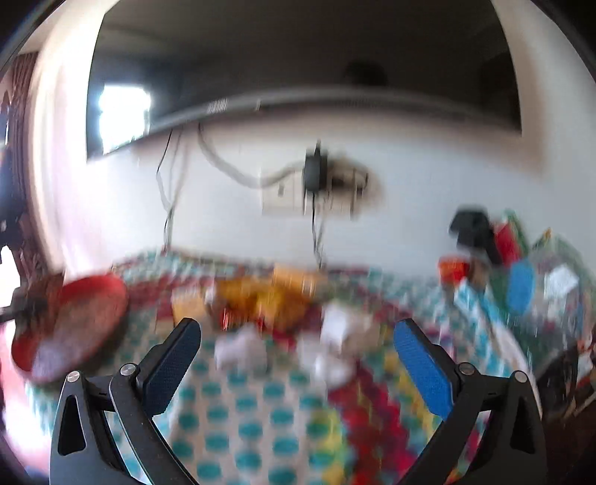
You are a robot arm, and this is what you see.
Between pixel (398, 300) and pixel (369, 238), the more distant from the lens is pixel (369, 238).
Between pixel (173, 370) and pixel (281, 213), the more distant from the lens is pixel (281, 213).
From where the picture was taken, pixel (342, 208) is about 397 mm away.
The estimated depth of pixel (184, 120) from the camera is 307 mm.
